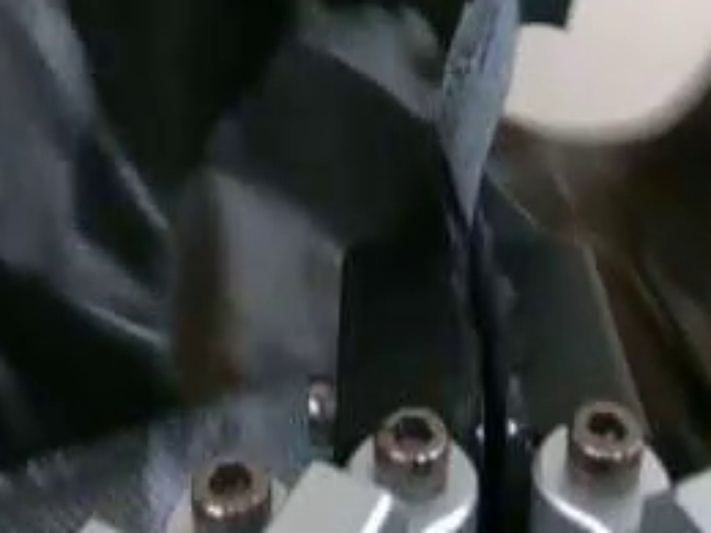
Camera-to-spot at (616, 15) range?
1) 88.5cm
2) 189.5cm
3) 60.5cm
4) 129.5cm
3) 60.5cm
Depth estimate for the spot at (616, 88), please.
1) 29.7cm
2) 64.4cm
2) 64.4cm
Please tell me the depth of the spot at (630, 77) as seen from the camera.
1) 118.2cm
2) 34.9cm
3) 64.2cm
3) 64.2cm
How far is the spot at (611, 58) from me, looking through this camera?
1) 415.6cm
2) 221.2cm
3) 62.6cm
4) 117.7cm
3) 62.6cm
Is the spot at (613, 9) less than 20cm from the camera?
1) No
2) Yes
1) No
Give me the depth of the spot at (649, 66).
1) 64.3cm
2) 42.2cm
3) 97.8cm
1) 64.3cm
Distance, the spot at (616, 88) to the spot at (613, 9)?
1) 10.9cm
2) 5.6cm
2) 5.6cm
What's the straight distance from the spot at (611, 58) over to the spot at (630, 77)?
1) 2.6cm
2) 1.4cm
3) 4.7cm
1) 2.6cm
